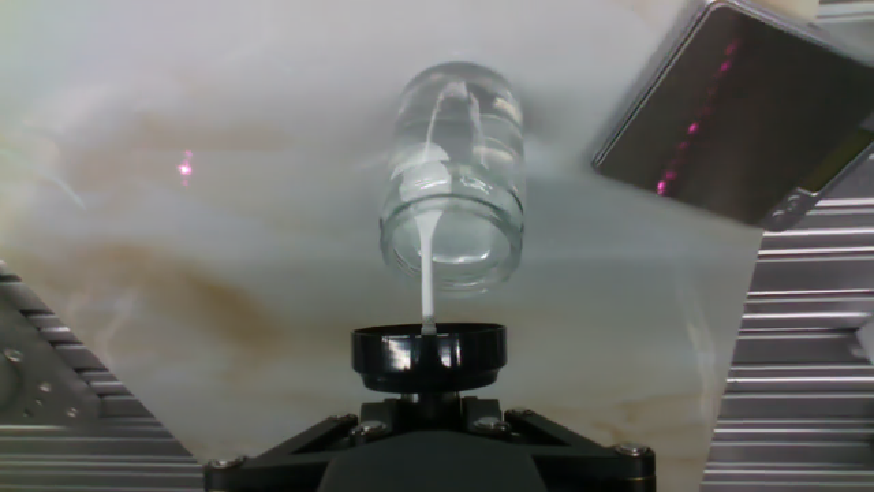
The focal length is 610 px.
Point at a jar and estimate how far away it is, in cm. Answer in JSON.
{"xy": [456, 159], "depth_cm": 24.4}
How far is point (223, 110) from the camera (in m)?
0.33
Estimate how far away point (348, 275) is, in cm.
42.4
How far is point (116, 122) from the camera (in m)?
0.34
